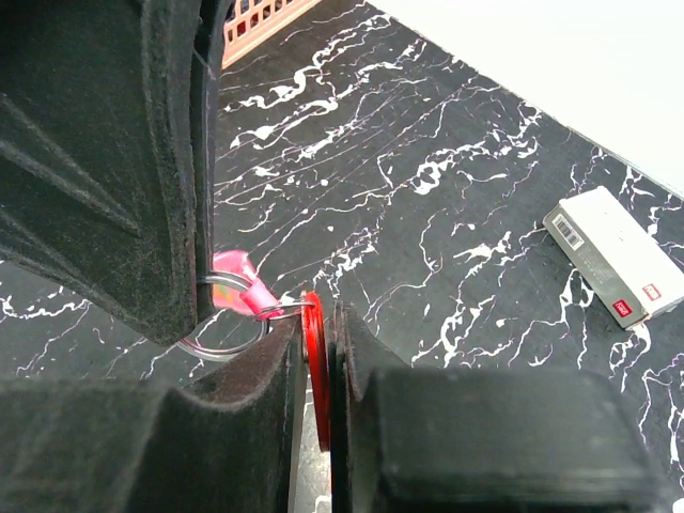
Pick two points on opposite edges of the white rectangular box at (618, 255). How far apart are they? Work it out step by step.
Real size ≈ 11.3 cm
Endpoints: (573, 196), (661, 312)
Size in the image = sqrt((661 - 573)^2 + (312 - 196)^2) = 146 px
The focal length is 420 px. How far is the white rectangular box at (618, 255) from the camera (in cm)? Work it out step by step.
Distance = focal length * real size / size in the image = 420 * 11.3 / 146 = 32.5 cm
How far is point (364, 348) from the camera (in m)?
0.095
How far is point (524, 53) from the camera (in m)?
0.471
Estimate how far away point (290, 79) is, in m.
0.436
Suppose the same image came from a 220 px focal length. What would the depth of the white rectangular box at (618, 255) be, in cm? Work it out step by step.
Distance = focal length * real size / size in the image = 220 * 11.3 / 146 = 17.0 cm
